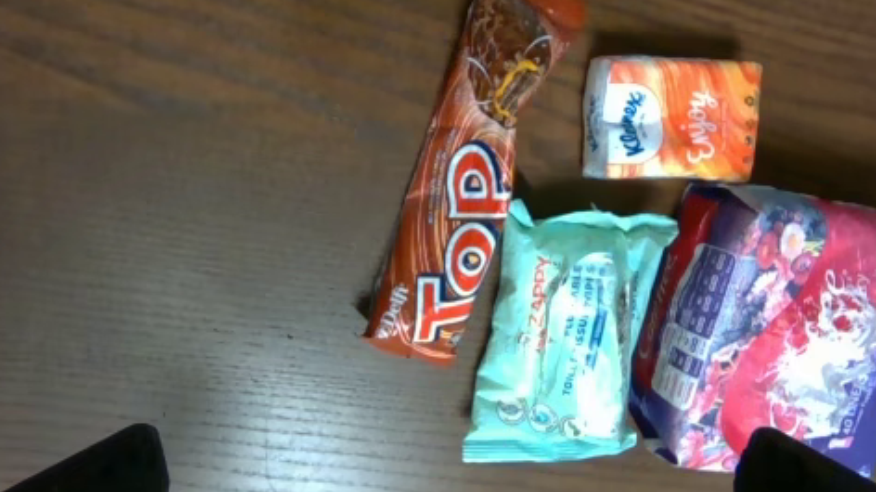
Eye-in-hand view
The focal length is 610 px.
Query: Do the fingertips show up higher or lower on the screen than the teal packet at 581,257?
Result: lower
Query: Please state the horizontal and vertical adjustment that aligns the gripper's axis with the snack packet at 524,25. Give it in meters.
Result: 0.031 meters to the right; 0.047 meters up
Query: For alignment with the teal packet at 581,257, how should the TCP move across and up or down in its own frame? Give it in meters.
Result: 0.058 meters to the right; 0.045 meters down
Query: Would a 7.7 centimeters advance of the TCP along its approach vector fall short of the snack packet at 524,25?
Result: yes
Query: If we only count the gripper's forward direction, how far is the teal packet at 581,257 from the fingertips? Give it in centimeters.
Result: 16.0 centimeters
